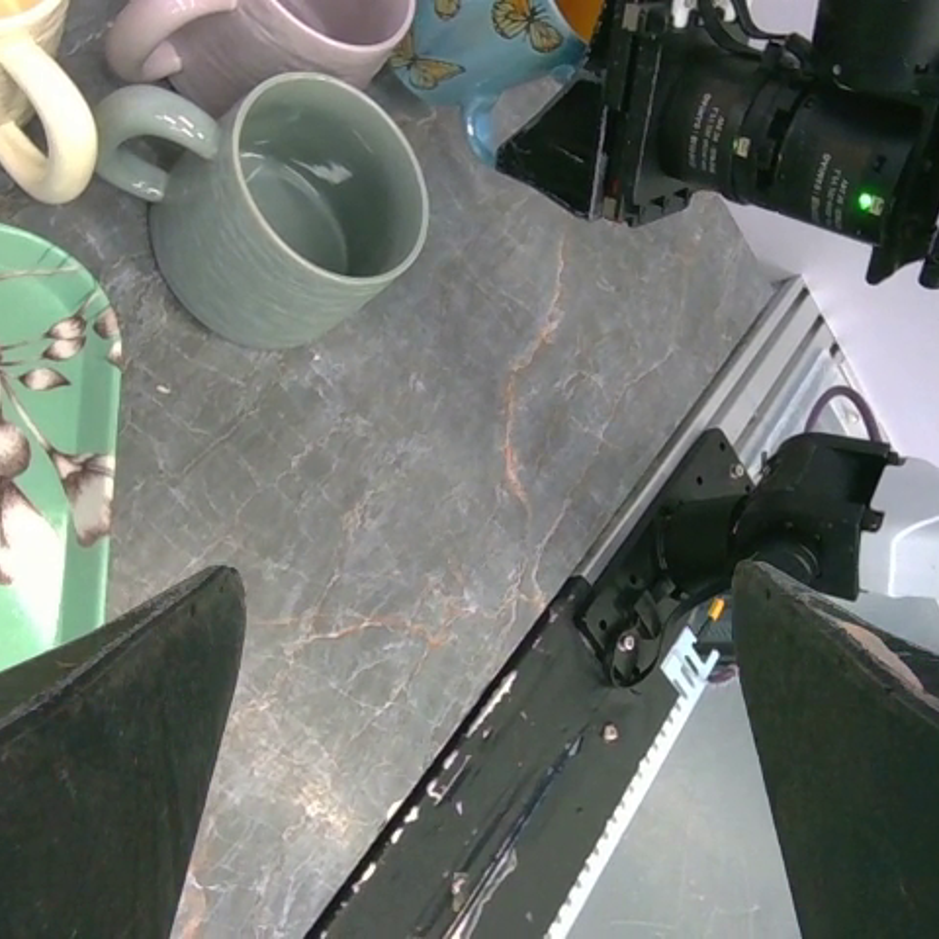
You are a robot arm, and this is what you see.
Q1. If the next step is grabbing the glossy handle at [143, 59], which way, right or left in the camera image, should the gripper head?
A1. left

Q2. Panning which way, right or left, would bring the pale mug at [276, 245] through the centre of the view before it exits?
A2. left

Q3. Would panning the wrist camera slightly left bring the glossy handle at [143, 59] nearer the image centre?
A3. yes

